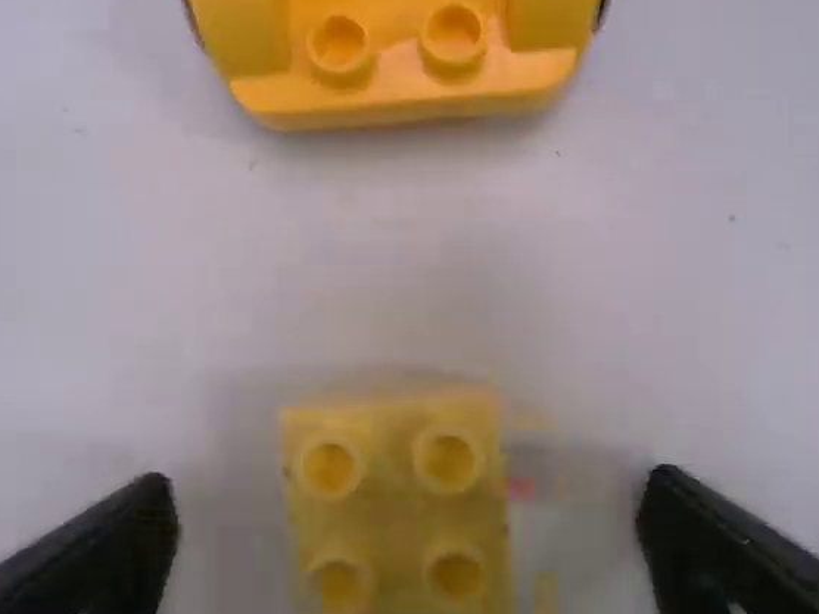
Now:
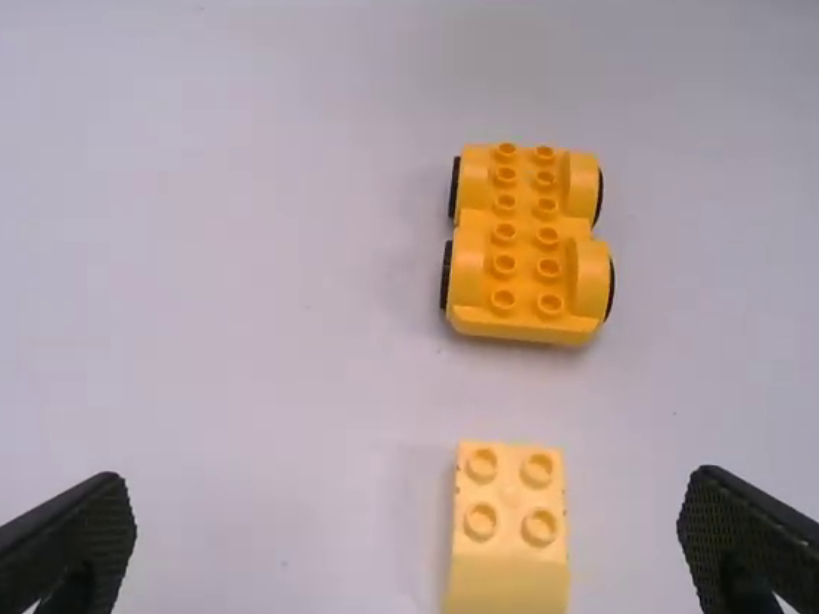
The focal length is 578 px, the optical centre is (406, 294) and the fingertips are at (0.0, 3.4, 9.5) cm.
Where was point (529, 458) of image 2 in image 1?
[421, 451]
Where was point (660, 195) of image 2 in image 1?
out of view
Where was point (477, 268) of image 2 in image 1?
out of view
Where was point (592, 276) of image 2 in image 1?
out of view
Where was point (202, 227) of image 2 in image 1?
out of view
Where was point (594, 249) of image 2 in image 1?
out of view
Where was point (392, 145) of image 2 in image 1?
out of view
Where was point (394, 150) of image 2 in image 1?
out of view
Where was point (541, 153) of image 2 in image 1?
out of view
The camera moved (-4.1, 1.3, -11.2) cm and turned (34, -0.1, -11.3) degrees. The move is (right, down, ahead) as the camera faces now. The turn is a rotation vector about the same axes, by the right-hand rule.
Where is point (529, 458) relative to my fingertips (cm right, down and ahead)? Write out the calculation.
Match in image 1: (421, 451)
Lens distortion: small
Corrected for the turn = (421, 451) rotated by (-34, 0.1, 11.3) degrees = (338, 960)
Disparity in y = 960 - 458 = 502 px
Pixels from centre = 960 - 294 = 666 px
Depth = (focal length * move down - pixels from centre * move ahead) / disparity = (578 * 1.3 - 666 * (-11.2)) / 502 = (751.4 - (-7459.2)) / 502 = 8210.6 / 502 = 16.4 cm
Right of the camera = (x - centre x) * depth / focal length = (529 - 406) * 16.4 / 578 = 3.5 cm
Down from the camera = (y - centre y) * depth / focal length = (458 - 294) * 16.4 / 578 = 4.7 cm
Offset = (right, down, depth) - fingertips = (3.5, 4.7, 16.4) - (0.0, 3.4, 9.5) = (3.5, 1.3, 6.9) cm
Between the fingers? no
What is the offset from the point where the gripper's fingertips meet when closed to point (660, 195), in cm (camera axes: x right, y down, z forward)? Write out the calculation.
Match in image 1: out of view, so can't triangulate
Depth by eye ~ 26.3 cm
Right of the camera ~ 11.7 cm
Down from the camera ~ -4.6 cm
Offset = (right, down, depth) - fingertips = (11.7, -4.6, 26.3) - (0.0, 3.4, 9.5) = (11.7, -8.0, 16.8) cm
Between the fingers? no
